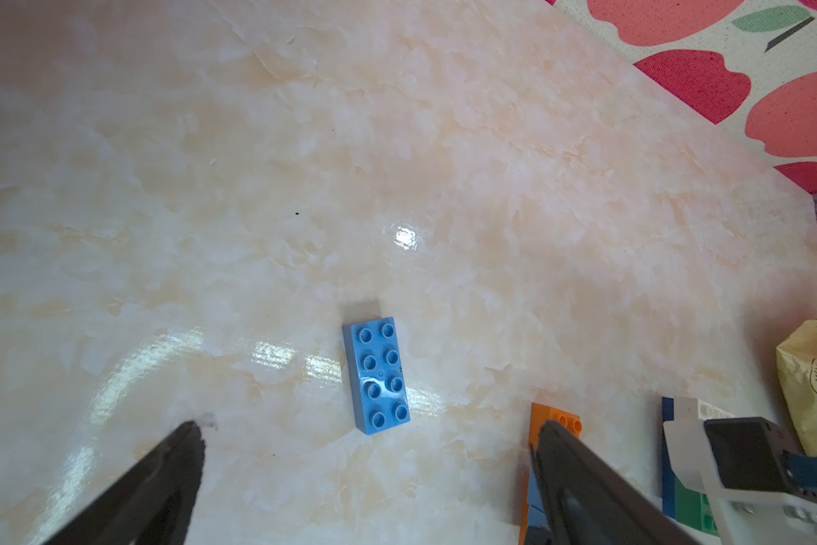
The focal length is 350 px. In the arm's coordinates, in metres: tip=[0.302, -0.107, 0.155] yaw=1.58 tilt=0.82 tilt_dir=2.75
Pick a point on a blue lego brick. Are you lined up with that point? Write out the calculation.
Blue lego brick: at (370, 343)
Going straight down, the gripper lands at: (286, 381)
Gap right in the image ≈ 0.049 m
Gap up in the image ≈ 0.022 m
Image right, in the arm's axes = (cos(yaw), sin(yaw)) = (cos(1.58), sin(1.58)) = (-0.009, 1.000)
Image up, in the arm's axes = (-sin(yaw), cos(yaw)) = (-1.000, -0.009)
Move = gap right · image right + gap up · image up = 0.049 · (-0.009, 1.000) + 0.022 · (-1.000, -0.009) = (-0.022, 0.049) m
New position = tip + move = (0.302, -0.107) + (-0.022, 0.049) = (0.280, -0.058) m
Distance to move = √((-0.022)² + 0.049²) = 0.054 m
Lined up (within 0.02 m)? 0.054 ≥ 0.02, so no
